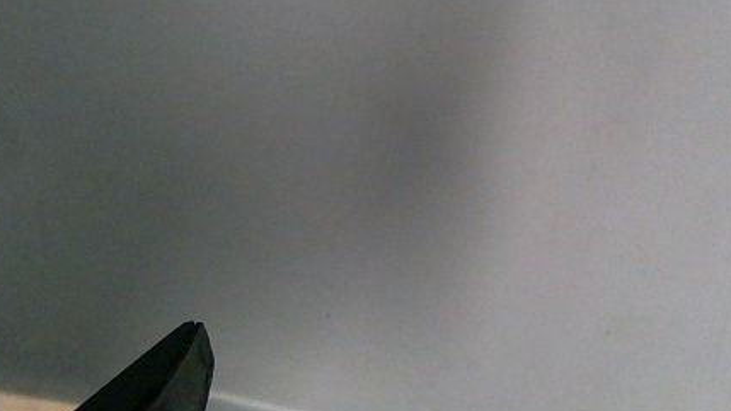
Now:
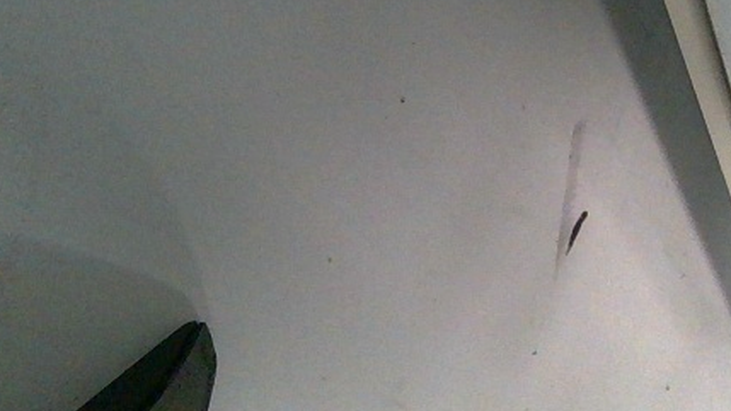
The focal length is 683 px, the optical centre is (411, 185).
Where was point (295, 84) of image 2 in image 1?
out of view
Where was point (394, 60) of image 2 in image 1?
out of view
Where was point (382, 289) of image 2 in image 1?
out of view
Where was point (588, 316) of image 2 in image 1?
out of view
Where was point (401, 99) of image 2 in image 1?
out of view
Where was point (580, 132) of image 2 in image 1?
out of view
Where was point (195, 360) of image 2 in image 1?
on the gripper
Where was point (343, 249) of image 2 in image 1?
out of view
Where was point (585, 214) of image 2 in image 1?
out of view
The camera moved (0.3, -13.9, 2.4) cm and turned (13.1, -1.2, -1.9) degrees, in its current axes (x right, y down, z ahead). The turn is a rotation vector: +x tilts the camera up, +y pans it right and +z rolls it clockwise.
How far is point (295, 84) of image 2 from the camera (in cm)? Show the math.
Match in image 1: out of view, so can't triangulate
Depth: about 10.7 cm
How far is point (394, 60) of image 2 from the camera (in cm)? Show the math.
Match in image 1: out of view, so can't triangulate
Depth: about 12.4 cm
